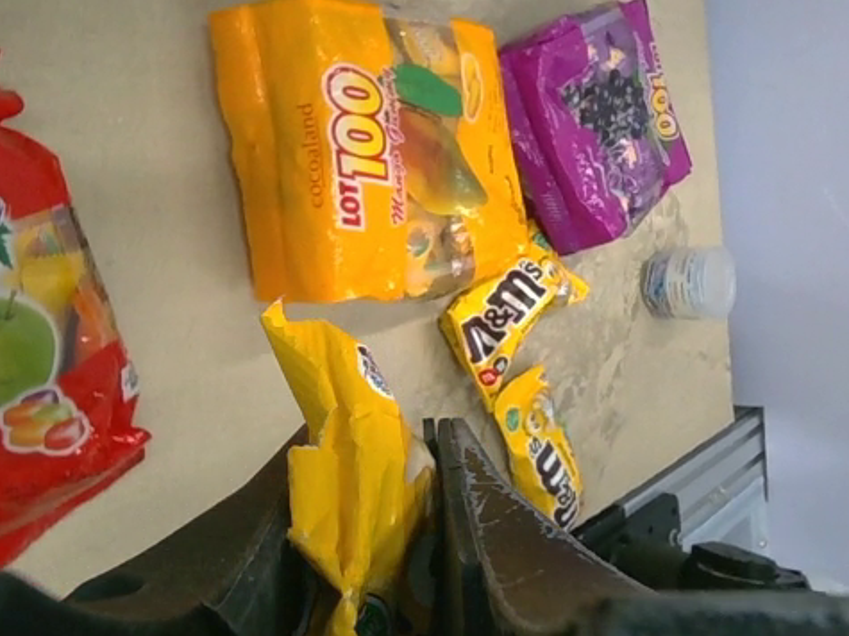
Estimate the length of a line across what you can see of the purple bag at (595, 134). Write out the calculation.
Real span ≈ 13.7 cm
Edge pixels: (562, 18), (624, 233)
Span in the image = √((624 − 562)² + (233 − 18)²) = 224 px
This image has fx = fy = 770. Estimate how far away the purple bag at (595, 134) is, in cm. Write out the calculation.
Depth = focal length × real span ÷ span in the image = 770 × 13.7 ÷ 224 = 47.1 cm
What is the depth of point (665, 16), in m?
0.66
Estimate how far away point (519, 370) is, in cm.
51.3
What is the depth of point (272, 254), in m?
0.34
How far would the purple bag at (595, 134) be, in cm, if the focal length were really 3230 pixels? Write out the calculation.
Depth = focal length × real span ÷ span in the image = 3230 × 13.7 ÷ 224 = 197.5 cm
